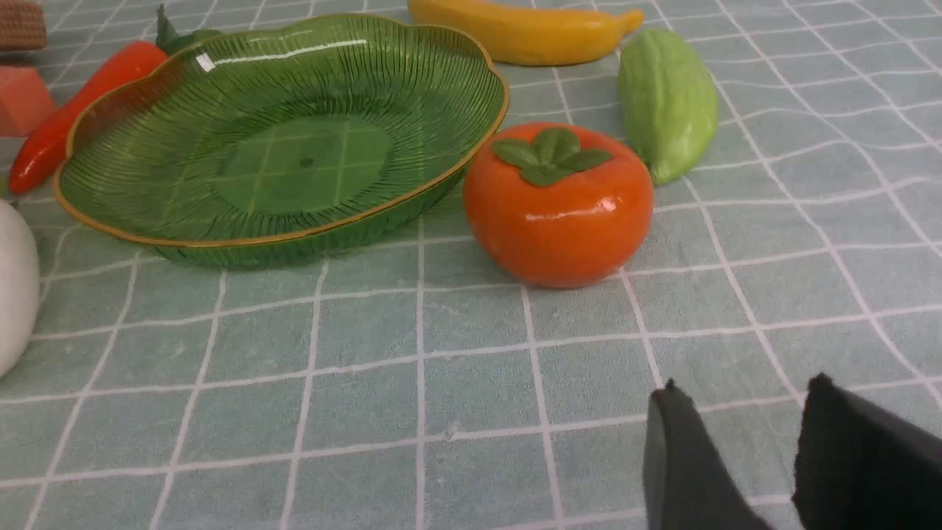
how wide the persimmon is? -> 0.084 meters.
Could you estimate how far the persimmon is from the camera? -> 0.273 meters.
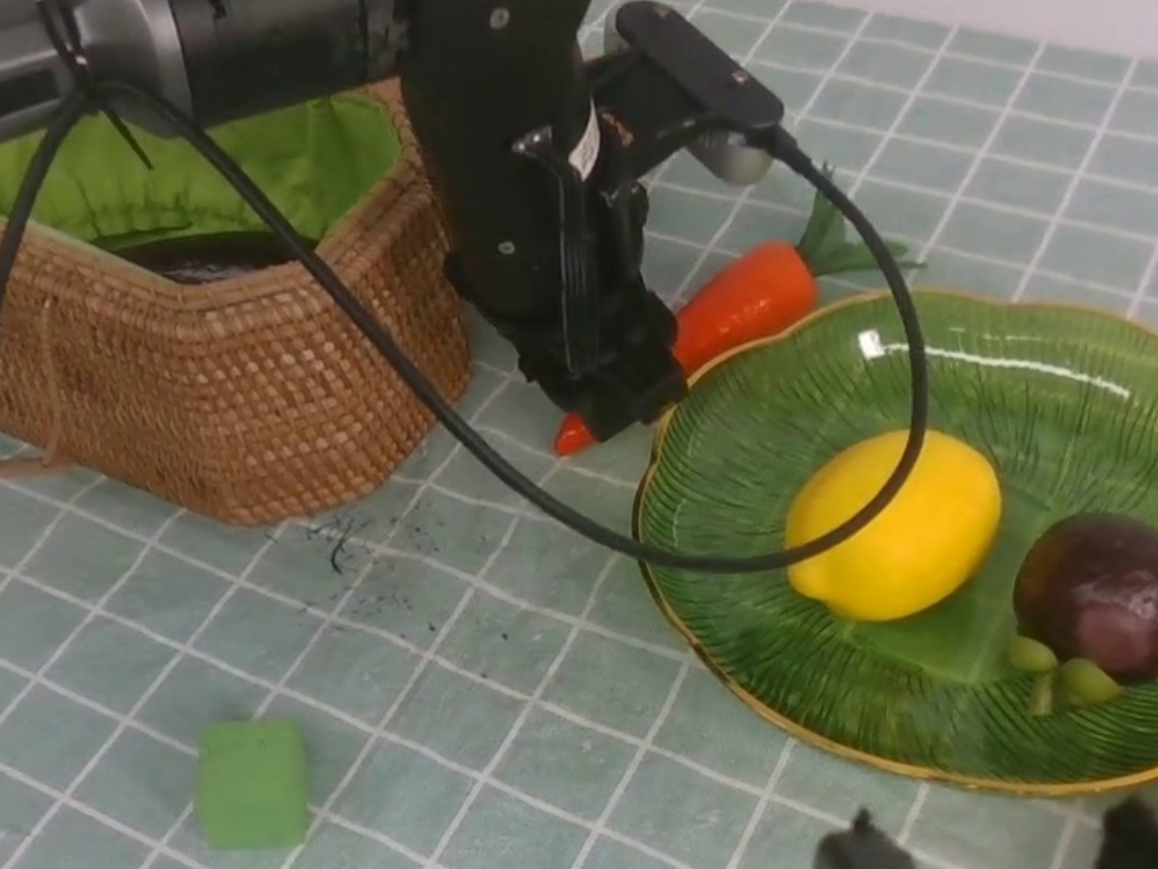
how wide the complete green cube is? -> 0.041 meters.
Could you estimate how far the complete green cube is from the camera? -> 0.535 meters.
